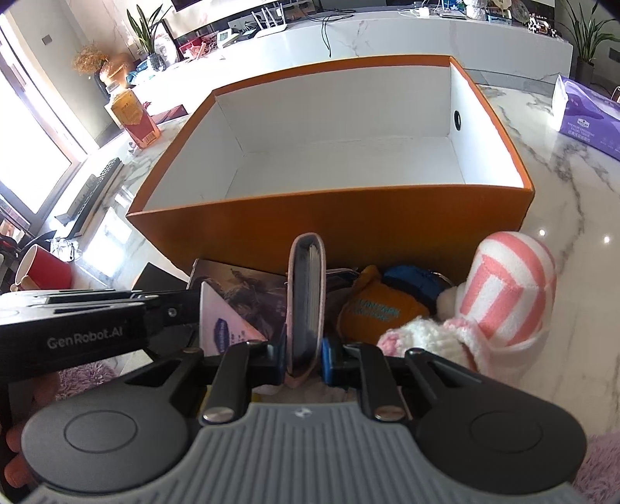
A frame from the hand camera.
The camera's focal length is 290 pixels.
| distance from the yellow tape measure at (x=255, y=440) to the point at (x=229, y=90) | Not visible. |
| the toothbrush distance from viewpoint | No toothbrush in view. |
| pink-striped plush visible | YES. |
